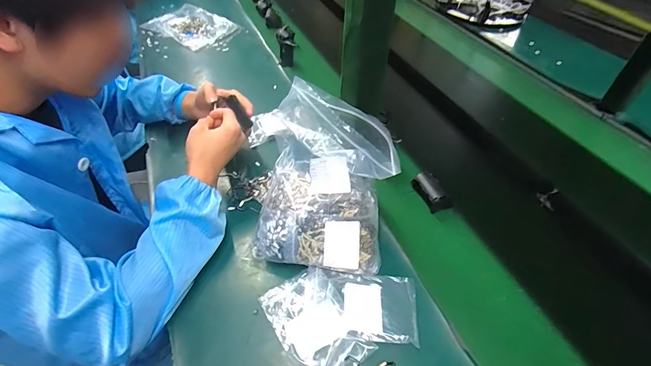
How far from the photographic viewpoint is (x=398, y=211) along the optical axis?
59.6cm

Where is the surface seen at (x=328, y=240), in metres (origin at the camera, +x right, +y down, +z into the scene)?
(0.004, 0.079, 0.470)

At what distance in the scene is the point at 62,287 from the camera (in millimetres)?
373

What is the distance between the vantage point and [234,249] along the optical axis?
52.3cm

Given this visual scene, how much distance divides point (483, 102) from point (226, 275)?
100.7 cm

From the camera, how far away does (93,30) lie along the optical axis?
387 mm

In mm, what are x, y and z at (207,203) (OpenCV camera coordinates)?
(-170, 29, 490)

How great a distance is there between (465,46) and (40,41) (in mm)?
1133

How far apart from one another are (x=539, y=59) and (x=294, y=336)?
3.429 ft

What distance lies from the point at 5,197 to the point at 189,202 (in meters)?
0.183

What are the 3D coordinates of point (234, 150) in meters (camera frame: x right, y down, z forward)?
(-0.142, -0.050, 0.533)

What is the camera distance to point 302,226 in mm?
465

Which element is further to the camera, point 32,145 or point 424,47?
point 424,47

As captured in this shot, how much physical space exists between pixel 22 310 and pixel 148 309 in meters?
0.121

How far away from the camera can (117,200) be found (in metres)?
0.654

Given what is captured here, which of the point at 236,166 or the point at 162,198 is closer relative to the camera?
the point at 162,198

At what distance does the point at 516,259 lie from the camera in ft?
2.185

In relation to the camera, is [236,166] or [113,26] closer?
[113,26]

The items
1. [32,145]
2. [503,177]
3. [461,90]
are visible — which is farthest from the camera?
[461,90]

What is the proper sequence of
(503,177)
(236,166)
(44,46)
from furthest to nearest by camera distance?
(503,177), (236,166), (44,46)

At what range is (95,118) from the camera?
54.7 cm

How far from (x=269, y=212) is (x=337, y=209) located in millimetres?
100

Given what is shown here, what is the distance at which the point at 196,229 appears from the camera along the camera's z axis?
0.480m
